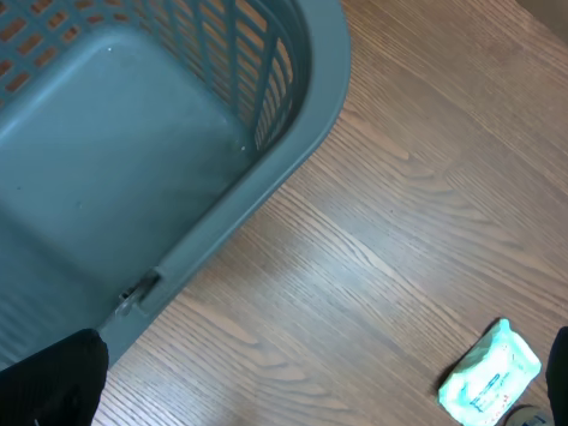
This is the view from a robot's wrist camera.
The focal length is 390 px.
Given pixel (228, 57) and pixel (540, 245), the farther one from the lens is pixel (540, 245).
From the lens, pixel (408, 259) is about 46.0cm away.
Looking through the camera, pixel (57, 137) is about 45.1cm away.
Measured from the camera, pixel (526, 173) is 47.2cm away.
The camera depth at pixel (527, 394) is 45.4cm.
The camera sees pixel (338, 217) at a depth of 46.1cm.
